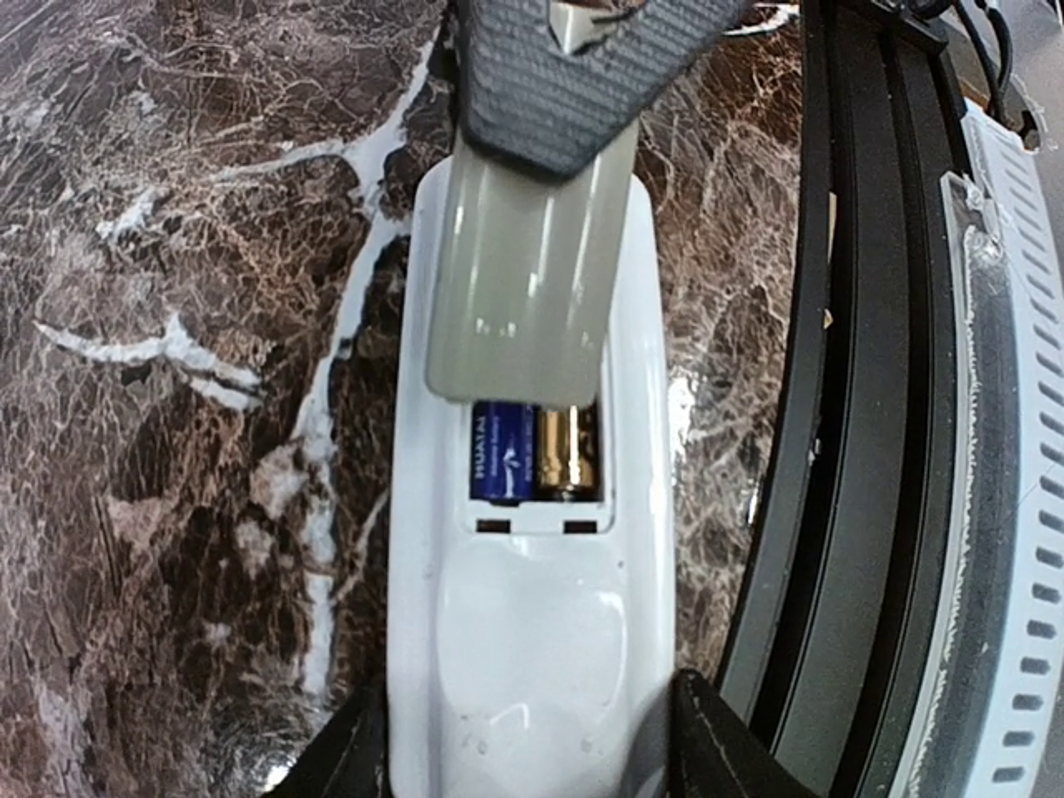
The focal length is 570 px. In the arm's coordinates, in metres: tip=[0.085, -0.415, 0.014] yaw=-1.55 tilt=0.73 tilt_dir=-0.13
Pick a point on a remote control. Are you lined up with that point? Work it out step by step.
Remote control: pixel (532, 632)
Spot straight below the gripper: (531, 703)
Gap right in the image: about -0.002 m
Gap up in the image: about 0.015 m
Image right, in the arm's axes = (cos(yaw), sin(yaw)) = (cos(-1.55), sin(-1.55)) = (0.021, -1.000)
Image up, in the arm's axes = (-sin(yaw), cos(yaw)) = (1.000, 0.021)
Move = gap right * image right + gap up * image up = -0.002 * (0.021, -1.000) + 0.015 * (1.000, 0.021) = (0.015, 0.002) m
Goal = tip + move = (0.085, -0.415) + (0.015, 0.002) = (0.100, -0.413) m
Length of the move = sqrt(0.015^2 + 0.002^2) = 0.015 m
Lined up (within 0.02 m)? 0.015 < 0.02, so yes
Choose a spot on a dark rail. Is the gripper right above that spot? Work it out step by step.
Dark rail: pixel (832, 416)
Spot straight below the gripper: (531, 703)
Gap right in the image: about 0.075 m
Gap up in the image: about 0.056 m
Image right, in the arm's axes = (cos(yaw), sin(yaw)) = (cos(-1.55), sin(-1.55)) = (0.021, -1.000)
Image up, in the arm's axes = (-sin(yaw), cos(yaw)) = (1.000, 0.021)
Move = gap right * image right + gap up * image up = 0.075 * (0.021, -1.000) + 0.056 * (1.000, 0.021) = (0.058, -0.074) m
Goal = tip + move = (0.085, -0.415) + (0.058, -0.074) = (0.143, -0.489) m
Length of the move = sqrt(0.058^2 + (-0.074)^2) = 0.094 m
Lined up (within 0.02 m)? 0.094 >= 0.02, so no
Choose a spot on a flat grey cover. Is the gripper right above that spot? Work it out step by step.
Flat grey cover: pixel (524, 283)
Spot straight below the gripper: (531, 703)
Gap right in the image: about -0.006 m
Gap up in the image: about 0.058 m
Image right, in the arm's axes = (cos(yaw), sin(yaw)) = (cos(-1.55), sin(-1.55)) = (0.021, -1.000)
Image up, in the arm's axes = (-sin(yaw), cos(yaw)) = (1.000, 0.021)
Move = gap right * image right + gap up * image up = -0.006 * (0.021, -1.000) + 0.058 * (1.000, 0.021) = (0.058, 0.007) m
Goal = tip + move = (0.085, -0.415) + (0.058, 0.007) = (0.143, -0.408) m
Length of the move = sqrt(0.058^2 + 0.007^2) = 0.058 m
Lined up (within 0.02 m)? 0.058 >= 0.02, so no
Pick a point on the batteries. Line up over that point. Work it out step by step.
Batteries: pixel (532, 453)
Spot straight below the gripper: (531, 703)
Gap right in the image: about 0.000 m
Gap up in the image: about 0.044 m
Image right, in the arm's axes = (cos(yaw), sin(yaw)) = (cos(-1.55), sin(-1.55)) = (0.021, -1.000)
Image up, in the arm's axes = (-sin(yaw), cos(yaw)) = (1.000, 0.021)
Move = gap right * image right + gap up * image up = 0.000 * (0.021, -1.000) + 0.044 * (1.000, 0.021) = (0.044, 0.001) m
Goal = tip + move = (0.085, -0.415) + (0.044, 0.001) = (0.129, -0.414) m
Length of the move = sqrt(0.044^2 + 0.001^2) = 0.044 m
Lined up already (within 0.02 m)? 0.044 >= 0.02, so no
